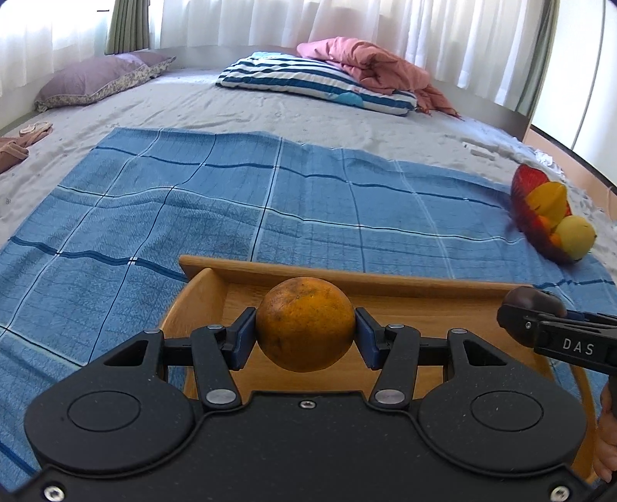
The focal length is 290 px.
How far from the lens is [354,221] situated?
1.080ft

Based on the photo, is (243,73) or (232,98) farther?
(243,73)

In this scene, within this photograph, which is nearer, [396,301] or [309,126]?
[396,301]

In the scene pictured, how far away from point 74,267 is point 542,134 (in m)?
1.853

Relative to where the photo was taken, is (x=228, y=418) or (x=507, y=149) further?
(x=507, y=149)

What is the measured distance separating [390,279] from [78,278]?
11.13 inches

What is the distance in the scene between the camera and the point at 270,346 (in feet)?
0.411

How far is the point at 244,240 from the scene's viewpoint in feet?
0.875

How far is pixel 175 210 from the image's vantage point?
276mm

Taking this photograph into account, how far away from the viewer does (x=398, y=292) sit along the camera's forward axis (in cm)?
24.2

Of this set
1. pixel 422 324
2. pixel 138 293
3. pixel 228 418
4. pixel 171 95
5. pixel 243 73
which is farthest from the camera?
pixel 243 73

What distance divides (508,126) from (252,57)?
1.541 m

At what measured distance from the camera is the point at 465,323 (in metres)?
0.230

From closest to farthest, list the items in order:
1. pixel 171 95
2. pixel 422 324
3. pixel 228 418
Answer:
1. pixel 228 418
2. pixel 422 324
3. pixel 171 95

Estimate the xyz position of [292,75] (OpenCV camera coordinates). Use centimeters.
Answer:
(-5.1, -55.1, 83.4)

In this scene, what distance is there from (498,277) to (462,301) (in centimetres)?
10.5

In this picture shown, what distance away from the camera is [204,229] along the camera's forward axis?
10.51 inches

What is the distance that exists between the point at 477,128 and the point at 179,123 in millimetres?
1222

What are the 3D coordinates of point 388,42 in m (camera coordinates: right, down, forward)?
(0.412, -1.026, 1.170)

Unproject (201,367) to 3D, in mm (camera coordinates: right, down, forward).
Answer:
(-30, 35, 73)

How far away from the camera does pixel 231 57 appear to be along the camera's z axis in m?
1.196

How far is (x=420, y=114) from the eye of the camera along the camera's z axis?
1003 mm

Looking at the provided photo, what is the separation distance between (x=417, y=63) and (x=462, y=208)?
1209 millimetres
